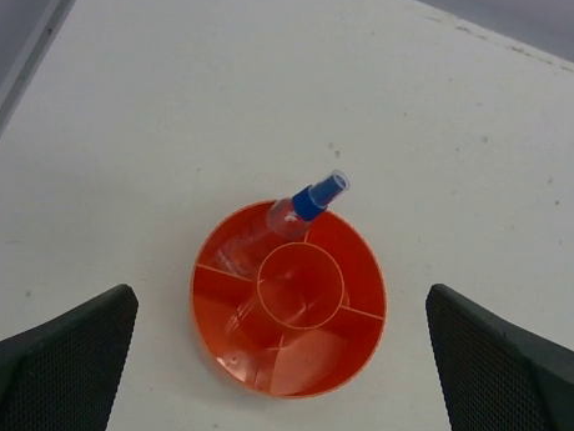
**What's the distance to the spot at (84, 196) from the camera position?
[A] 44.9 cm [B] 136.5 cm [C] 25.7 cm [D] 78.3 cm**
[A]

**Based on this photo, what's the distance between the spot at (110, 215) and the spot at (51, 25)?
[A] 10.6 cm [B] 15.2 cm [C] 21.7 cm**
[C]

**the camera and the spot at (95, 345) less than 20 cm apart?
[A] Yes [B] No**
[A]

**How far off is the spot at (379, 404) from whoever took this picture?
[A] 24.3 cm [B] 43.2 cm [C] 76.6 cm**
[B]

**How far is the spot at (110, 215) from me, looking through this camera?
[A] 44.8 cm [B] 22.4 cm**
[A]

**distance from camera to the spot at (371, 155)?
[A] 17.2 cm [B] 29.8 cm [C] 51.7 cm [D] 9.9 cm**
[C]

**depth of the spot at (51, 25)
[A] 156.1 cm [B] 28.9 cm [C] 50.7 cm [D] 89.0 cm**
[C]

